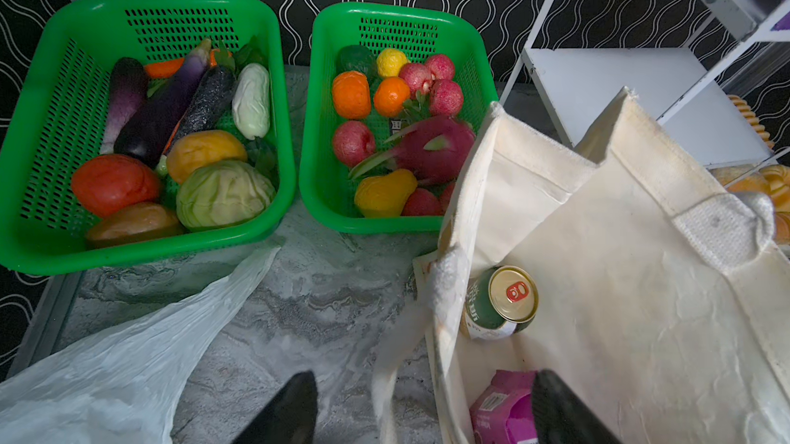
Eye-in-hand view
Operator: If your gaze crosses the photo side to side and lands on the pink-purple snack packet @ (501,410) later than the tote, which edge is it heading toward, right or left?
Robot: Left
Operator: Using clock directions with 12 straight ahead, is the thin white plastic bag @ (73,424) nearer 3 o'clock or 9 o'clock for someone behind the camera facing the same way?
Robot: 9 o'clock
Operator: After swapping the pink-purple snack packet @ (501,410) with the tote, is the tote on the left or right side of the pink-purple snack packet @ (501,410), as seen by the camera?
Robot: Left
